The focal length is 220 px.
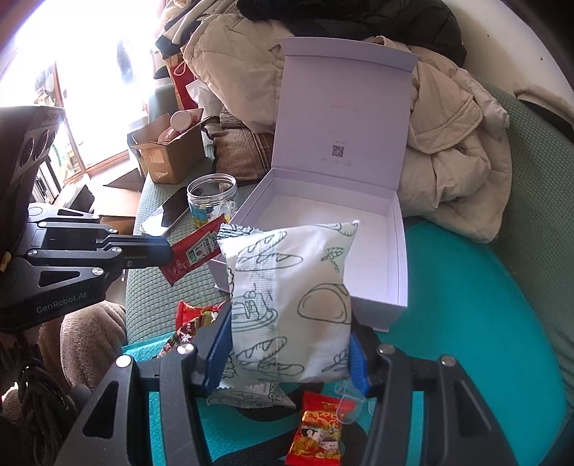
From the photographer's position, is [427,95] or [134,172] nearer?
[427,95]

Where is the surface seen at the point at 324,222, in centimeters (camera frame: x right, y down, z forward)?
(6.4, -4.1, 35.4)

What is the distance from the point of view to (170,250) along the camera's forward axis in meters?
0.153

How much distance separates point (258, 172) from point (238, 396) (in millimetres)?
388

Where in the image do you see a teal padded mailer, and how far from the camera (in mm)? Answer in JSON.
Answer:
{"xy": [466, 305], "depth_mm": 242}

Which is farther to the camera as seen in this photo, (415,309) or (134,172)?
(134,172)

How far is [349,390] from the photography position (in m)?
0.174

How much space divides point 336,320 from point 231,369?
5.5 centimetres

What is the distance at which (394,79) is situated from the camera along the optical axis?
251mm

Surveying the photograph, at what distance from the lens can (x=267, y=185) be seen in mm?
366

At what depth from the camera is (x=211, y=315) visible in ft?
0.691

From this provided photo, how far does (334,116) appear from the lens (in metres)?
0.309

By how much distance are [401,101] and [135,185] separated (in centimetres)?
97.2

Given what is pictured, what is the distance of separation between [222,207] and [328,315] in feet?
0.829

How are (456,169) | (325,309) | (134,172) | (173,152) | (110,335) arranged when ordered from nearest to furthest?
(325,309), (110,335), (456,169), (173,152), (134,172)

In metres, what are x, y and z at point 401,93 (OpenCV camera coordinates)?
(0.192, -0.254, 0.258)

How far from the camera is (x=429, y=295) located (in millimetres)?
259

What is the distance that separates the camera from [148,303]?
25.8 cm
